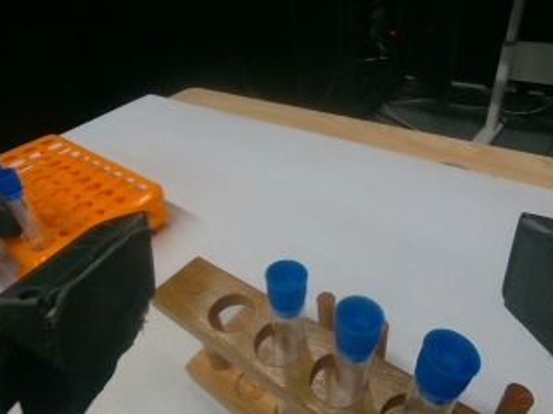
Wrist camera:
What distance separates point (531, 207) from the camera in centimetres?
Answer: 33.1cm
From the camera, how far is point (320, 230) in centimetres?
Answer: 34.6cm
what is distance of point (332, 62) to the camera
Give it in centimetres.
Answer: 156.1cm
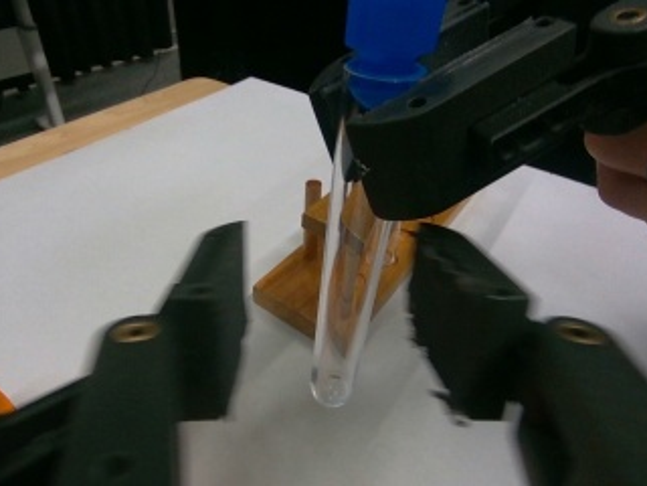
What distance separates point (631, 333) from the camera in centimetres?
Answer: 29.4cm
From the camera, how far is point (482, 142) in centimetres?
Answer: 8.0cm
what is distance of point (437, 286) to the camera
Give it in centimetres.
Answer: 8.7cm
